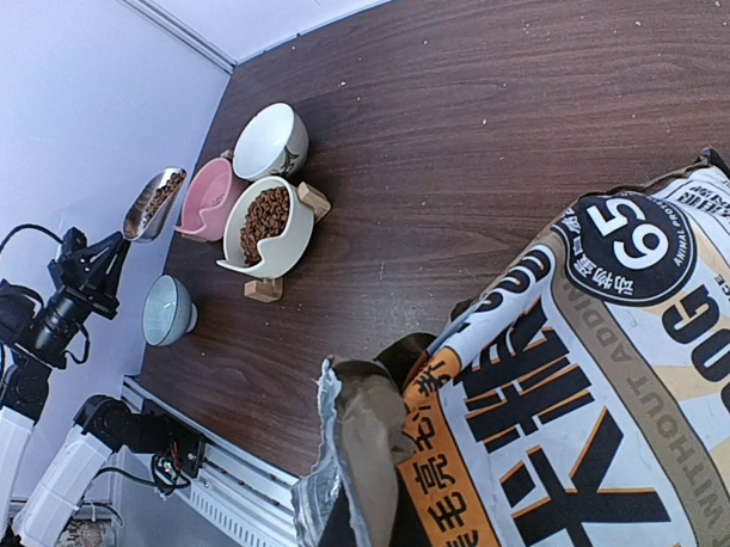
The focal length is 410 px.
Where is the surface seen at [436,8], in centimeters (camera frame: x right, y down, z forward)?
(10.4, -38.4, 49.6)

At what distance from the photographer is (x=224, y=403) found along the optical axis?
0.508 metres

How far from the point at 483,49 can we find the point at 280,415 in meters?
0.502

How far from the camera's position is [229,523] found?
17.43 inches

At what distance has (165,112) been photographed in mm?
736

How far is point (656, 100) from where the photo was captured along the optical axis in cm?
29.6

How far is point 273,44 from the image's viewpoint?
737 millimetres

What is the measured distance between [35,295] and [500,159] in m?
0.580

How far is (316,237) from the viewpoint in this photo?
0.494 metres

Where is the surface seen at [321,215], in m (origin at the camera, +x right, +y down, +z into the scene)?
(-0.053, -0.071, 0.491)

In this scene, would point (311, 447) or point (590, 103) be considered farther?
point (311, 447)

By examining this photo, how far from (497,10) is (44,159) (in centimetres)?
76.2

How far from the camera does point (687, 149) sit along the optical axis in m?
0.271

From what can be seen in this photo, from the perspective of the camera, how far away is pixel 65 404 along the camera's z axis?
0.579 meters

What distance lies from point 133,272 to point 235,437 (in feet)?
1.377

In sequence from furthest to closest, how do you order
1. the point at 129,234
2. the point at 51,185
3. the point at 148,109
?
the point at 148,109, the point at 51,185, the point at 129,234

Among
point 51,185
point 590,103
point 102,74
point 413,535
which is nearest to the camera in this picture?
point 413,535

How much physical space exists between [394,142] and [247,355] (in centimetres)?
32.4

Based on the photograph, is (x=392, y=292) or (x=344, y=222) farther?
(x=344, y=222)

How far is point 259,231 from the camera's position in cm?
49.9

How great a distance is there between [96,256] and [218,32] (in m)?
0.575

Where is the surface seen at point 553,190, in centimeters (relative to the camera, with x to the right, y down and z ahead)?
(17.3, -7.6, 34.0)

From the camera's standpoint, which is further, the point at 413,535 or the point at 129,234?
the point at 129,234
